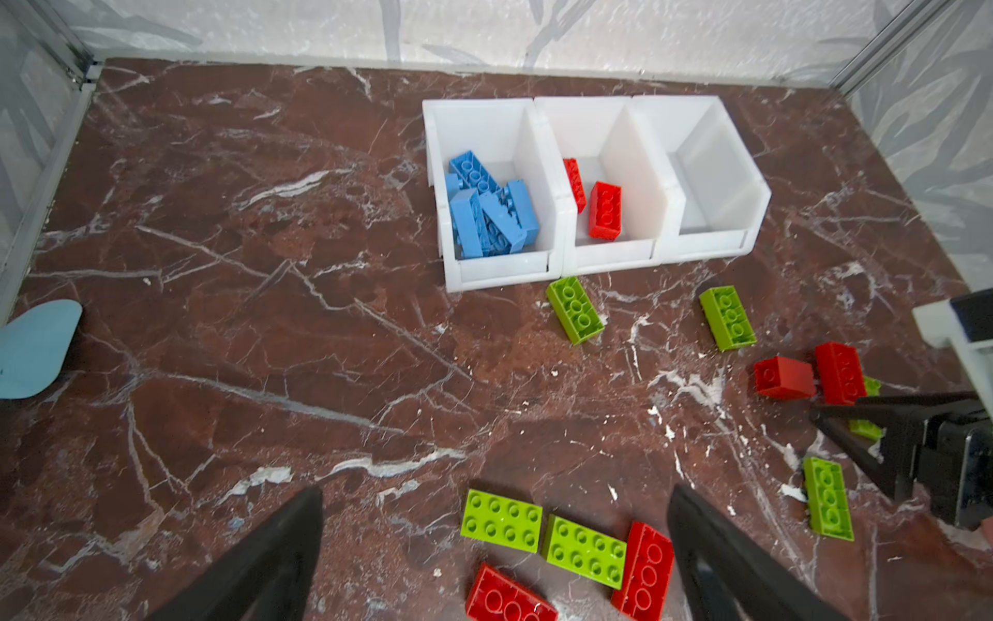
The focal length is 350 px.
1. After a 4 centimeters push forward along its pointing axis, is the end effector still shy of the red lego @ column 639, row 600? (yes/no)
Yes
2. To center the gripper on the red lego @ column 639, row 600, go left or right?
Right, that's it.
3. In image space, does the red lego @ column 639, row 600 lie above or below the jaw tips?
The red lego @ column 639, row 600 appears below the jaw tips in the picture.
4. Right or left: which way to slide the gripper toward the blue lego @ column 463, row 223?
The blue lego @ column 463, row 223? left.
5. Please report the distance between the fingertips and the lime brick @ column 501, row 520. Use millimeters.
219 millimeters away.
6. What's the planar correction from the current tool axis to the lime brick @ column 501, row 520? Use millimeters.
You'd move 8 millimeters right and 183 millimeters down.
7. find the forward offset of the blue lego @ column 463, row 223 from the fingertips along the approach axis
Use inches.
The blue lego @ column 463, row 223: 10.9 inches.
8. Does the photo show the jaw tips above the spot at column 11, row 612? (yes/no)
Yes.
